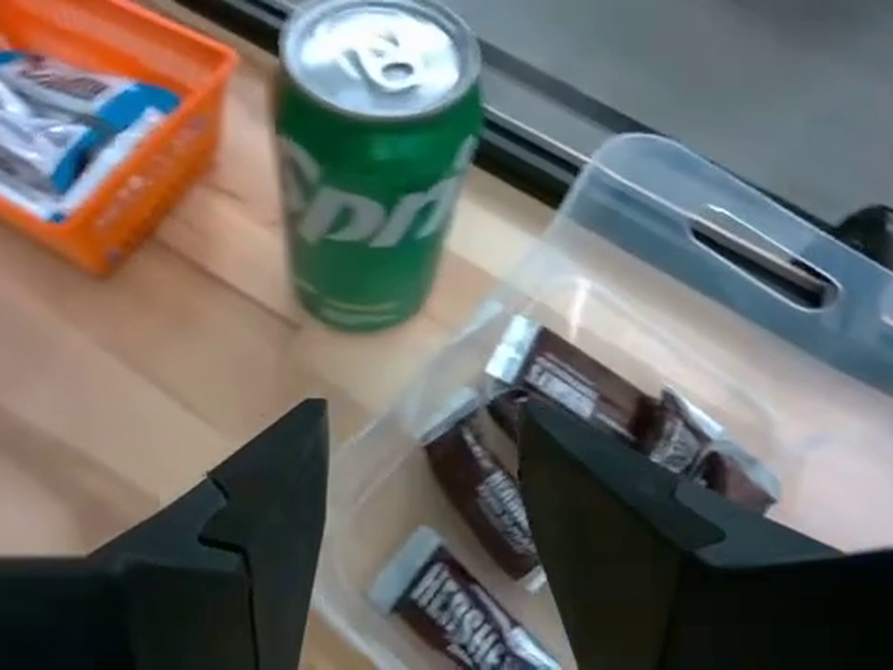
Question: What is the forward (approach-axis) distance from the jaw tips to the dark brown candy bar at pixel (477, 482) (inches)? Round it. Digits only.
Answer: 3

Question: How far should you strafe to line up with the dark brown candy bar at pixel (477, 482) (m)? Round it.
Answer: right: 0.02

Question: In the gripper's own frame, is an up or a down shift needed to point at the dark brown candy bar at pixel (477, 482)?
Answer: down

